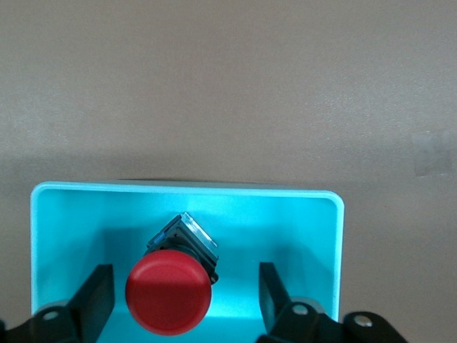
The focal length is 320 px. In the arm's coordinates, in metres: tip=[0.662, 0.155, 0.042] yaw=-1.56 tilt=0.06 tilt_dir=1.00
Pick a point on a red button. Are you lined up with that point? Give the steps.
Red button: pixel (168, 293)
Going straight down, the gripper lands at: (186, 276)
Error right in the picture ≈ -0.004 m
Error up in the picture ≈ 0.004 m
Picture right, in the arm's axes = (cos(yaw), sin(yaw)) = (cos(-1.56), sin(-1.56)) = (0.011, -1.000)
Picture up, in the arm's axes = (-sin(yaw), cos(yaw)) = (1.000, 0.011)
Move = error right × picture right + error up × picture up = -0.004 × (0.011, -1.000) + 0.004 × (1.000, 0.011) = (0.004, 0.004) m
Target = tip + move = (0.662, 0.155) + (0.004, 0.004) = (0.666, 0.159) m
Length of the move = √(0.004² + 0.004²) = 0.006 m
Lined up (within 0.02 m)? 0.006 < 0.02, so yes
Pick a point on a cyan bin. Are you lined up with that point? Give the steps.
Cyan bin: pixel (66, 226)
Going straight down, the gripper lands at: (186, 276)
Error right in the picture ≈ -0.065 m
Error up in the picture ≈ 0.026 m
Picture right, in the arm's axes = (cos(yaw), sin(yaw)) = (cos(-1.56), sin(-1.56)) = (0.011, -1.000)
Picture up, in the arm's axes = (-sin(yaw), cos(yaw)) = (1.000, 0.011)
Move = error right × picture right + error up × picture up = -0.065 × (0.011, -1.000) + 0.026 × (1.000, 0.011) = (0.025, 0.065) m
Target = tip + move = (0.662, 0.155) + (0.025, 0.065) = (0.687, 0.220) m
Length of the move = √(0.025² + 0.065²) = 0.070 m
Lined up (within 0.02 m)? 0.070 ≥ 0.02, so no
